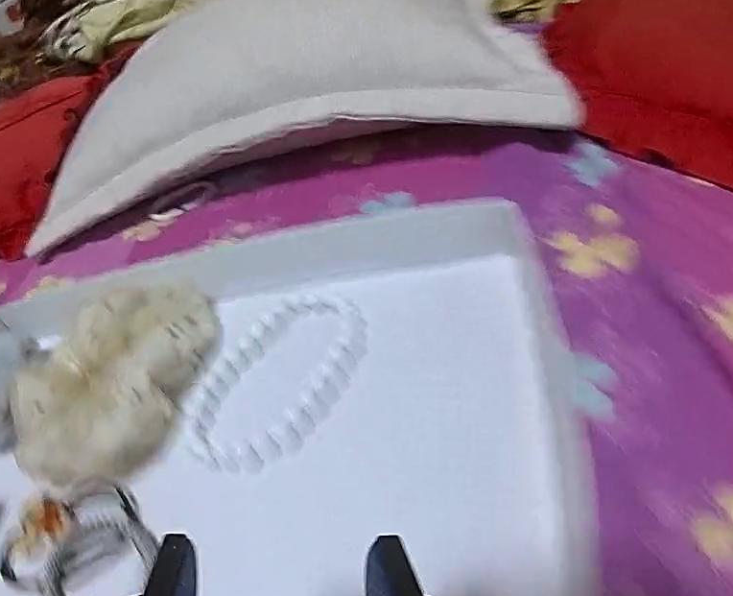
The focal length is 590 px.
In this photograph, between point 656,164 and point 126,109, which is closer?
point 656,164

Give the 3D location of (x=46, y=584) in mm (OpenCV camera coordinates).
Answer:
(-139, 123, 209)

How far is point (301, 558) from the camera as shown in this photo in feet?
0.675

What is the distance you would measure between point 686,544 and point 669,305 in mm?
114

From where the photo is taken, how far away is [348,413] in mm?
253

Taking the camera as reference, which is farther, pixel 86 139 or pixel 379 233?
pixel 86 139

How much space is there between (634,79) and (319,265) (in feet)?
0.842

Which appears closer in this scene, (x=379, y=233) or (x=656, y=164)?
(x=379, y=233)

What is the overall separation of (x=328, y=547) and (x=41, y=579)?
5.30 inches

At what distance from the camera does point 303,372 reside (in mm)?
276

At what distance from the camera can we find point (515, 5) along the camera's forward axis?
717mm

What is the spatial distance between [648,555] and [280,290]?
22.8 cm

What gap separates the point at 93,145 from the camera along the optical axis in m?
0.427

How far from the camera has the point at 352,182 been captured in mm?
399

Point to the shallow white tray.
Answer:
(552, 395)

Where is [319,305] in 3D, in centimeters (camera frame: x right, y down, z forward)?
(-2.4, 0.4, 30.6)

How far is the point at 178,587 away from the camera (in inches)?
3.54

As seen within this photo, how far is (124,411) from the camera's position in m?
0.246
